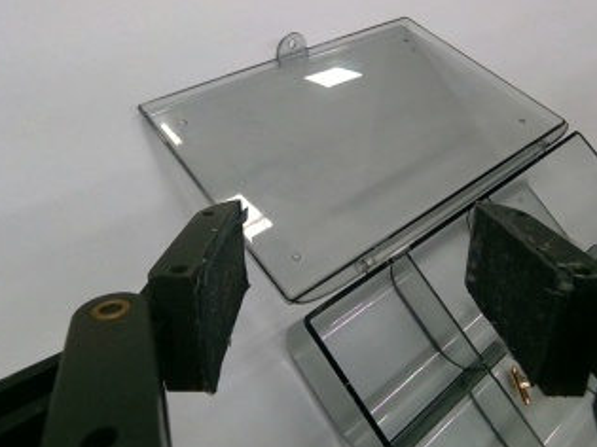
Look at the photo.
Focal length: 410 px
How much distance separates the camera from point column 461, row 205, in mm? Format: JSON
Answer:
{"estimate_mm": 170}
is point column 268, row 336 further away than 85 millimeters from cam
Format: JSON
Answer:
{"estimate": true}
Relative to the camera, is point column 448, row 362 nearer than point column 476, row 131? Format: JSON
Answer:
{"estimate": true}
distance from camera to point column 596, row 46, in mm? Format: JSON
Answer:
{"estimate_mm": 325}
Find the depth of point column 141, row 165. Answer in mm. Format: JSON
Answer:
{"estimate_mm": 192}
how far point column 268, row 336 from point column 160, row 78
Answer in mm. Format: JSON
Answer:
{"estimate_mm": 140}
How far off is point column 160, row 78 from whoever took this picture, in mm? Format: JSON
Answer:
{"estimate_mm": 212}
